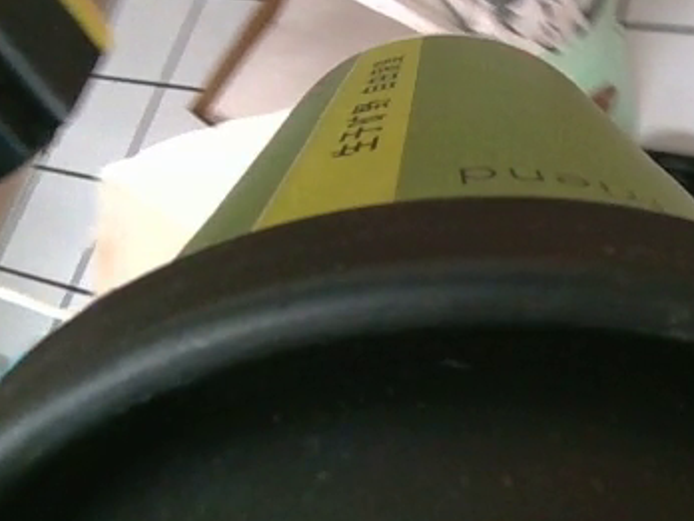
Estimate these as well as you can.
How much farther the surface at [140, 220] is than the takeout coffee at [469, 148] from the camera: 9.8 inches.
The black lid at [469, 448] is at a depth of 2.1 inches.
The surface at [557, 28] lies at roughly 15.3 inches from the camera.
Of the surface at [673, 118] and the surface at [379, 378], the one nearer the lens is the surface at [379, 378].
Measured from the camera, the surface at [687, 94] is 20.9 inches away.
The surface at [88, 270] is at a depth of 27.8 inches.
From the takeout coffee at [469, 148] to the black lid at [469, 448] it is 1.4 inches.
